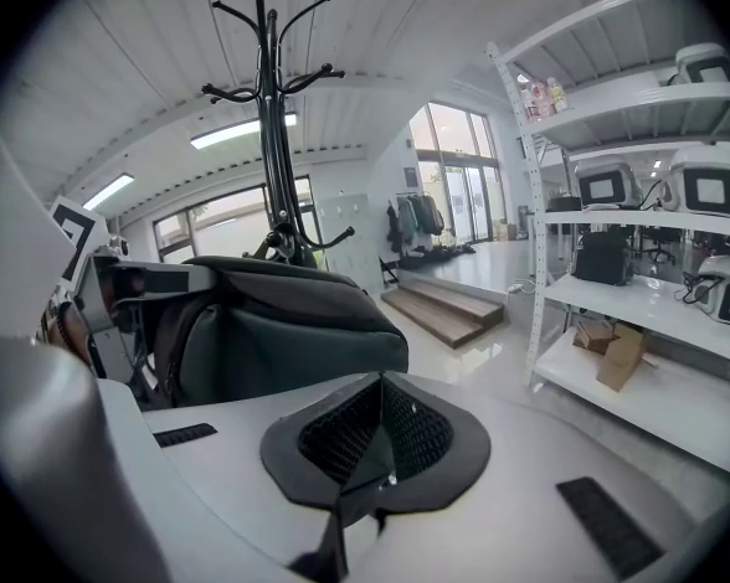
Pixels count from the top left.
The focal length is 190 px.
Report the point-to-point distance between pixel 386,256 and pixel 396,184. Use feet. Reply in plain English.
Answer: The Euclidean distance from pixel 386,256 to pixel 396,184 measures 5.0 ft.
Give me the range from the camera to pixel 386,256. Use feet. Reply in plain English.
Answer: Along the camera's viewing axis, pixel 386,256 is 12.2 ft out.
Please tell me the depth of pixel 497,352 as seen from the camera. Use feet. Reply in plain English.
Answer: From the viewpoint of this photo, pixel 497,352 is 4.1 ft away.
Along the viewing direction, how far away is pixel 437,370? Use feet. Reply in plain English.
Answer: As far as I can tell, pixel 437,370 is 4.3 ft from the camera.
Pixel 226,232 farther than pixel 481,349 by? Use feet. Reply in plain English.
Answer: Behind pixel 481,349, at a greater camera distance, sits pixel 226,232, by 5.8 ft.
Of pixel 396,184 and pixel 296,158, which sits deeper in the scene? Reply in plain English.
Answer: Measured from the camera, the farther of pixel 396,184 and pixel 296,158 is pixel 396,184.
